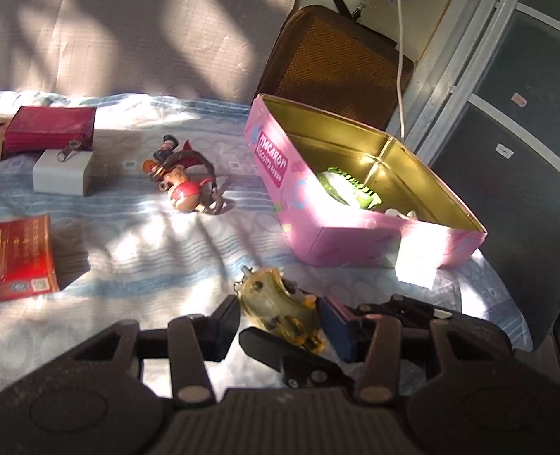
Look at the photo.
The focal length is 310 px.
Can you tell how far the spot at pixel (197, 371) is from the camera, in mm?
~68 millimeters
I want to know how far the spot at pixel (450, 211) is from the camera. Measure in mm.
~456 millimeters
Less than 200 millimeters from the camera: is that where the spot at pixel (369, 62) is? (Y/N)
N
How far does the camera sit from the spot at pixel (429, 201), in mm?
~501 millimeters
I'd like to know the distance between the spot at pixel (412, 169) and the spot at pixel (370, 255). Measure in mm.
~314 millimeters
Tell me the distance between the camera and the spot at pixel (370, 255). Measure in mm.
~307 millimeters
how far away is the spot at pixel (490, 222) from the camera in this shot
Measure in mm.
~539 millimeters
